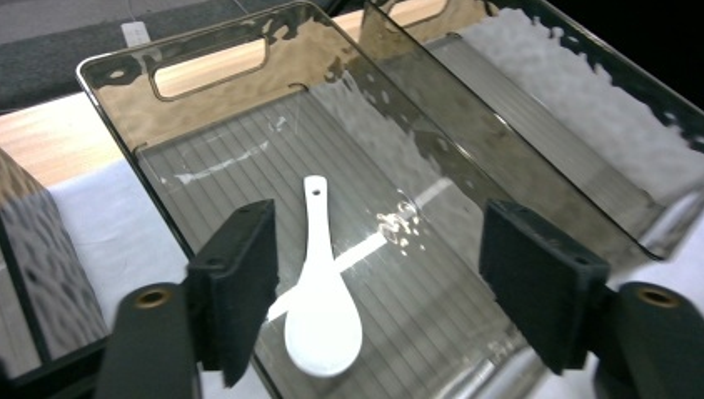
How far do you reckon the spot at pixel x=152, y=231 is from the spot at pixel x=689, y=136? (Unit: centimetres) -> approx. 39.5 cm
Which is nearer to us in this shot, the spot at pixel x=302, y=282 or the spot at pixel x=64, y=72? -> the spot at pixel x=302, y=282
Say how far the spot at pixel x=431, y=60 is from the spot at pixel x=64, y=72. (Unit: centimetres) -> approx. 126.9 cm
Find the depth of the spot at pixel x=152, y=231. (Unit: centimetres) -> approx. 23.1 cm
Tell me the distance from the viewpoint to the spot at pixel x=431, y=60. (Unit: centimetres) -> approx. 24.9 cm
